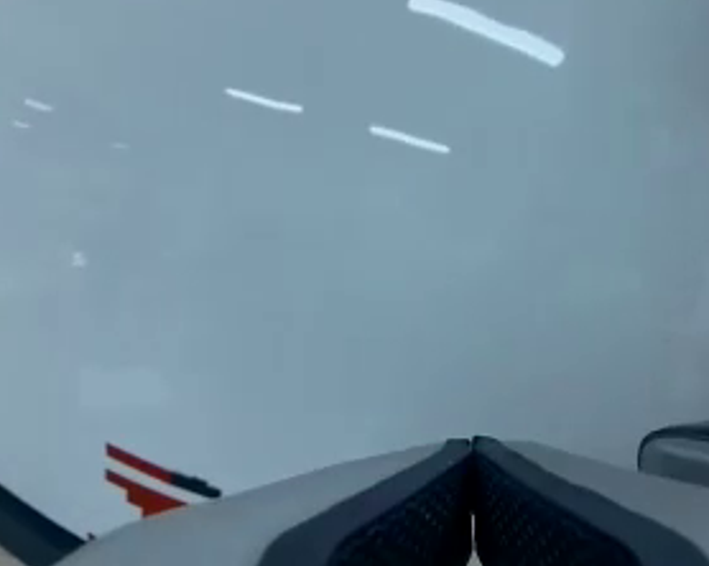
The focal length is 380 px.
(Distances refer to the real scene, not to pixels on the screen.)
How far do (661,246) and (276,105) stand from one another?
0.845 feet

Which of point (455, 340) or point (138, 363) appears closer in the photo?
point (455, 340)

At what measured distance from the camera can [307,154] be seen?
0.227 m

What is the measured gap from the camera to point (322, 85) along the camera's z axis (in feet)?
0.734

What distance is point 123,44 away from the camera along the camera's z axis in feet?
0.837

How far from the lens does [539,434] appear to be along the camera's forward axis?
0.207 m

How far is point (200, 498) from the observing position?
0.839 feet

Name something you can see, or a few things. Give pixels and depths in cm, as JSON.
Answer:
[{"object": "marker", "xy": [182, 480], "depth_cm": 25.8}]

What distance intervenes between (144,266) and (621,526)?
0.916 feet

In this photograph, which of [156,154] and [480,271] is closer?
[480,271]

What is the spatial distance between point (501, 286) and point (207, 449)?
0.708ft

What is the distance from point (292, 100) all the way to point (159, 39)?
0.125m

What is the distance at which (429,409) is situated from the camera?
220 mm

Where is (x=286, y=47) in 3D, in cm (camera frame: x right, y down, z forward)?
(-5.0, -15.0, 22.8)

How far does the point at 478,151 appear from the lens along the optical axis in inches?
8.13

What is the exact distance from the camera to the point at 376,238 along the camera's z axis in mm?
221

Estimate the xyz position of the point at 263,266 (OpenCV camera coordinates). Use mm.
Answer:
(-54, -10, 236)
